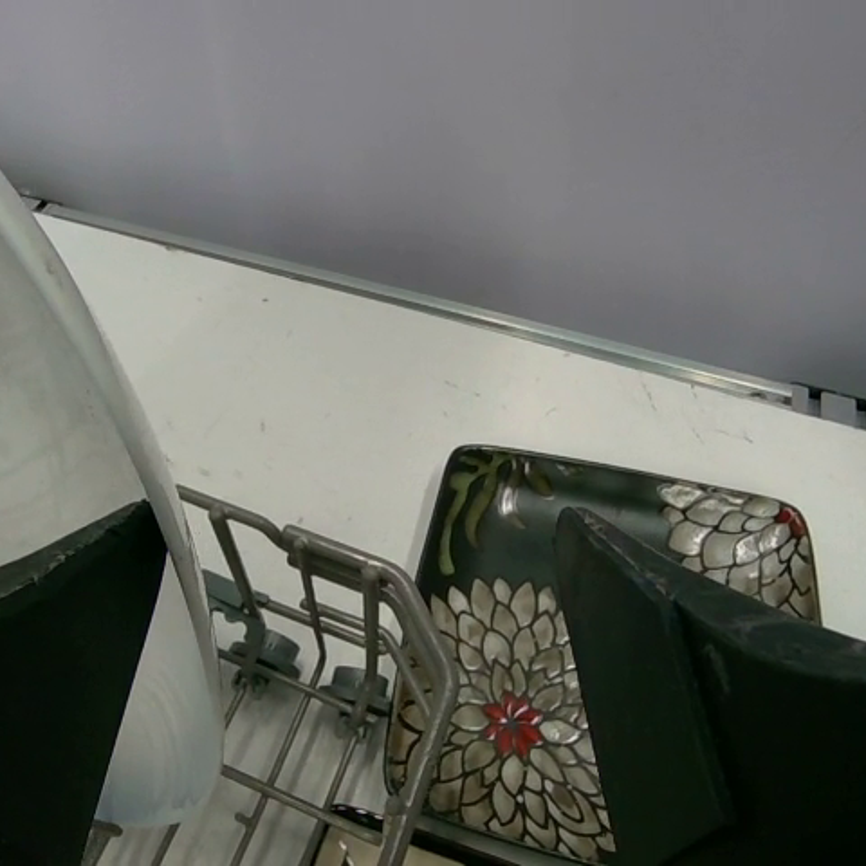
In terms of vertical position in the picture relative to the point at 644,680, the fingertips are further up.
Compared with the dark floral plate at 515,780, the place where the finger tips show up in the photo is higher.
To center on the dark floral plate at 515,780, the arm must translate right.
